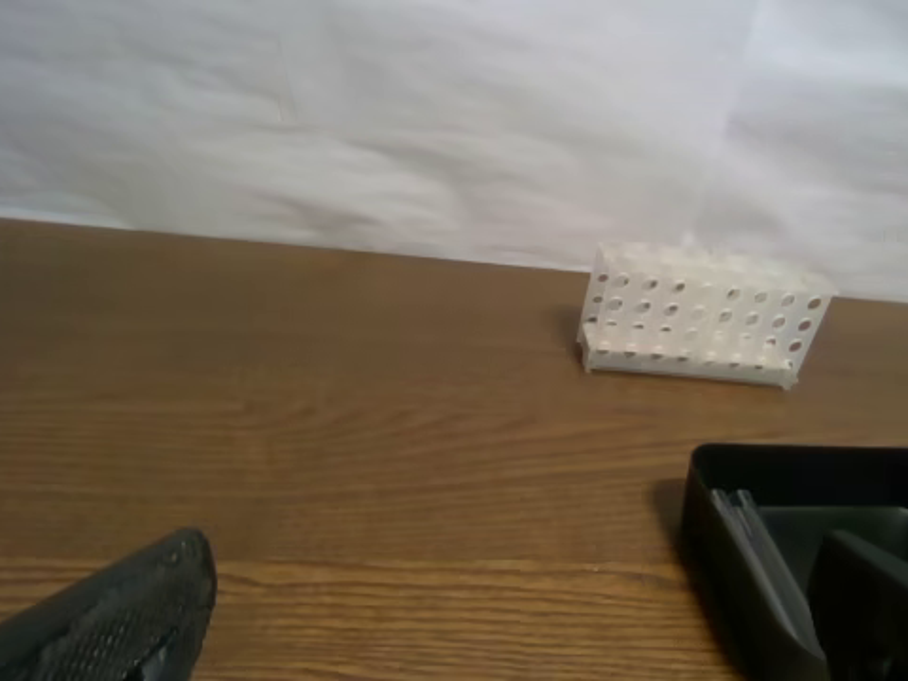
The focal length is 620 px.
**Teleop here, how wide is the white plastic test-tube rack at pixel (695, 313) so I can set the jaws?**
A grasp on the white plastic test-tube rack at pixel (695, 313) requires a jaw opening of about 0.10 metres.

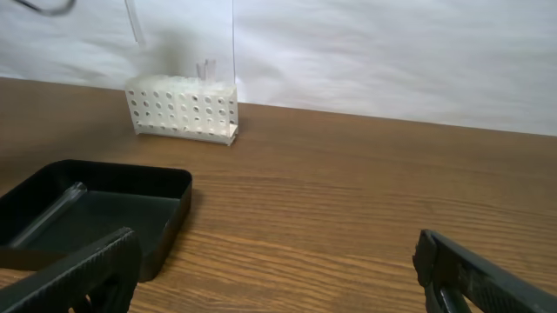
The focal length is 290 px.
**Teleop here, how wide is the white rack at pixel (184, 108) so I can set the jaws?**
A grasp on the white rack at pixel (184, 108) requires a jaw opening of about 0.10 metres.

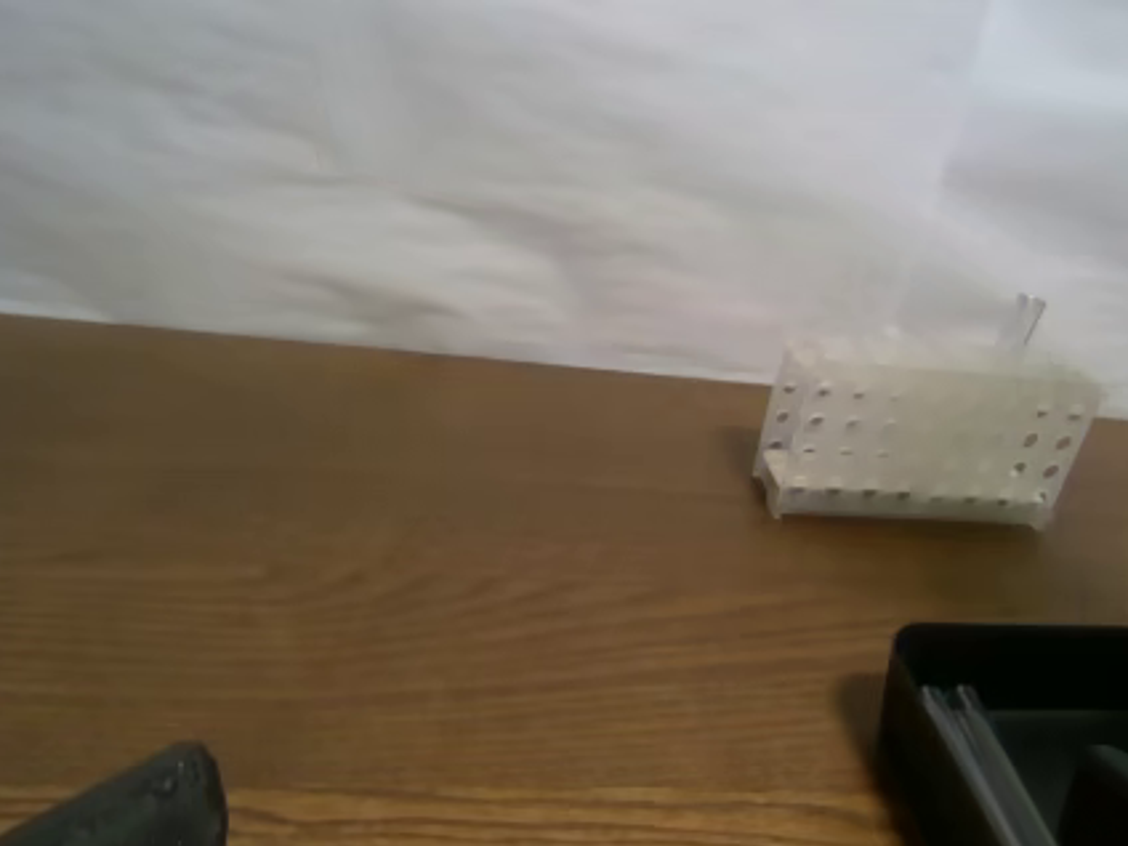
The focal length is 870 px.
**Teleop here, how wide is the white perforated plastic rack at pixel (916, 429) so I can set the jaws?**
A grasp on the white perforated plastic rack at pixel (916, 429) requires a jaw opening of about 0.10 metres.

